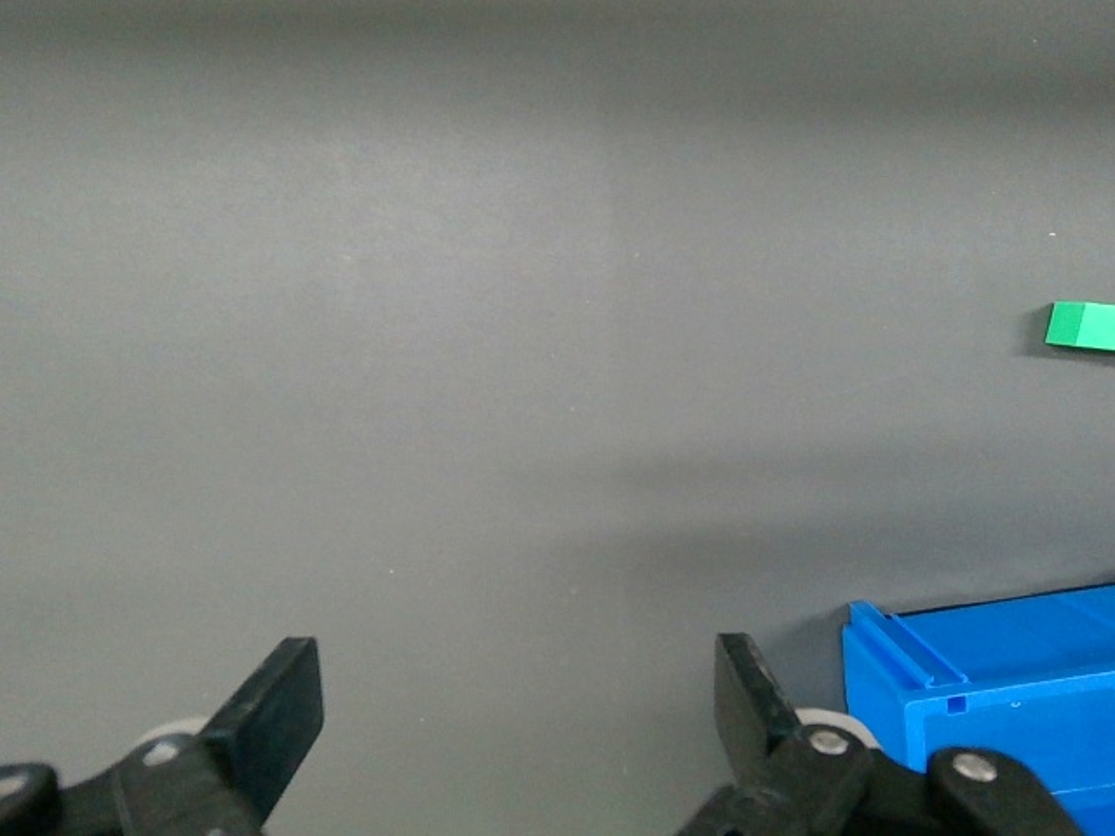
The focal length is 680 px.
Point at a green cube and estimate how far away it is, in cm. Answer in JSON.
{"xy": [1081, 326], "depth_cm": 53.7}
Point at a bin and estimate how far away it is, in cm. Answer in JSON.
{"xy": [993, 681], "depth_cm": 46.1}
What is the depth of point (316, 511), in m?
0.577
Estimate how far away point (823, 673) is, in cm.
61.2
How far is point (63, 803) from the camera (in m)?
0.103
